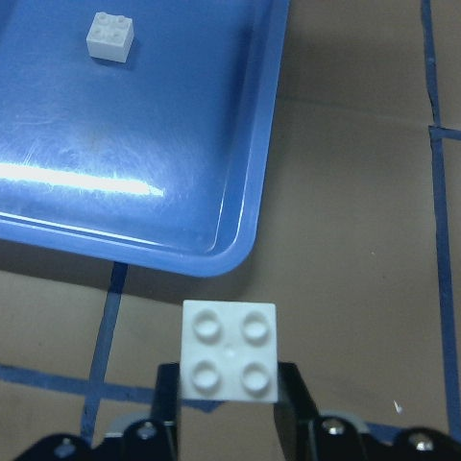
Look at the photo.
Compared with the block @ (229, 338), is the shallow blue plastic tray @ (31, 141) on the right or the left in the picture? left
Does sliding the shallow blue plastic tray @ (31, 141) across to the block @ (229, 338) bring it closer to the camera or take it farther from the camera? closer
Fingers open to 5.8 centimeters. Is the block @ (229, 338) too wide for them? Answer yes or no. no
